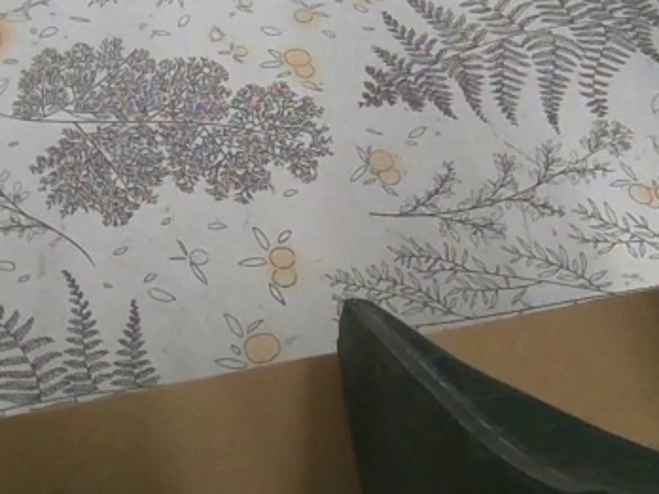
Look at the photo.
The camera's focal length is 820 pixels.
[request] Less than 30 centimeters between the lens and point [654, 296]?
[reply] yes
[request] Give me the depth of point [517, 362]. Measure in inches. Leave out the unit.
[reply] 6.3
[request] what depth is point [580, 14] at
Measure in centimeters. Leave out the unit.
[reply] 39.5
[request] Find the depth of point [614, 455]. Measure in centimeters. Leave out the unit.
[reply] 8.7
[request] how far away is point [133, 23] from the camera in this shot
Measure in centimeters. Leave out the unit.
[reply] 34.6
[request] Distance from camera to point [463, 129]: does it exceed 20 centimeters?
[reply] yes
